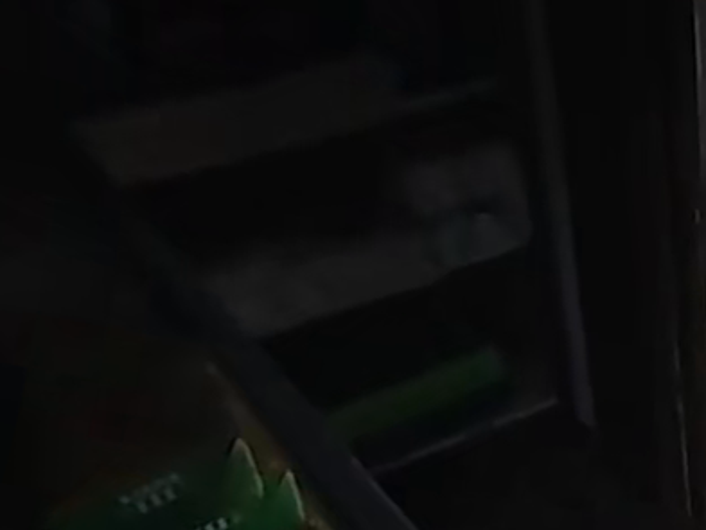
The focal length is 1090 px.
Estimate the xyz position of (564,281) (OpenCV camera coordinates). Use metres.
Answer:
(0.399, 0.030, 2.034)

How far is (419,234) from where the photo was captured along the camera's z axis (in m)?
1.99

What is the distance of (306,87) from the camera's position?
1.86 meters

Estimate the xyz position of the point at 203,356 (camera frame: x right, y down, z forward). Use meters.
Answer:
(-0.105, 0.068, 0.847)

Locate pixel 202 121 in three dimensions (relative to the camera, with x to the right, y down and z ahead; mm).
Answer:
(-219, -218, 1761)

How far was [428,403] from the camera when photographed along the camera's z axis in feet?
6.79

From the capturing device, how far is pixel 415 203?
1.98 meters

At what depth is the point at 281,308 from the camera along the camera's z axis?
6.224 ft

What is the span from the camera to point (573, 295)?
6.695 feet

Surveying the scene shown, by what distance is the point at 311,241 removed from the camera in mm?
1910

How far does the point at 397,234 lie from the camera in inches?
77.79

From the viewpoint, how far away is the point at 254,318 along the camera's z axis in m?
1.87
